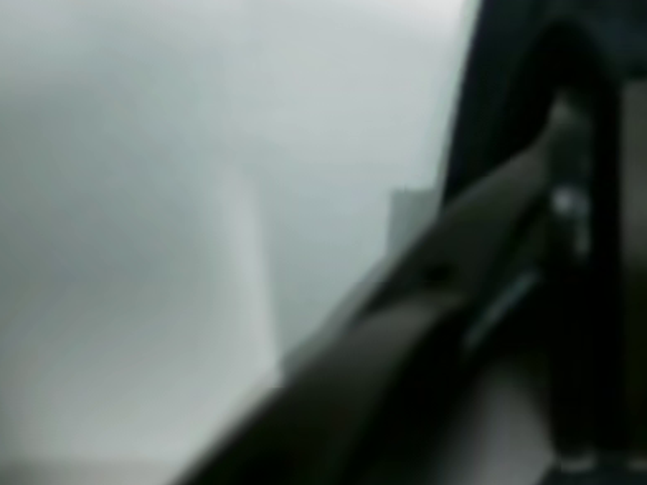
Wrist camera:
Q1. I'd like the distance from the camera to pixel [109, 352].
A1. 19.7 cm

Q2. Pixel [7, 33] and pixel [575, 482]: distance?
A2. 14.4 cm

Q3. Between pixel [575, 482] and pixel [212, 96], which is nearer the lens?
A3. pixel [575, 482]

